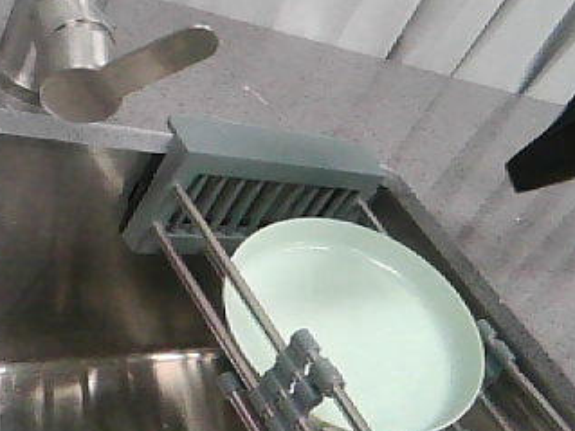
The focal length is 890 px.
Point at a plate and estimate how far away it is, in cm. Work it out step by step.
Pixel: (379, 309)
Edges: (283, 222), (463, 412)
Size in pixels = sqrt((463 - 283)**2 + (412 - 222)**2) = 262 px
True size ~ 17.6 cm
Distance from the camera = focal length * true size / size in pixels = 890 * 17.6 / 262 = 59.8 cm
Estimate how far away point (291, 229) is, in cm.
60.8
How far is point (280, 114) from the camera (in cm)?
64.5
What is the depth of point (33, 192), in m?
0.515
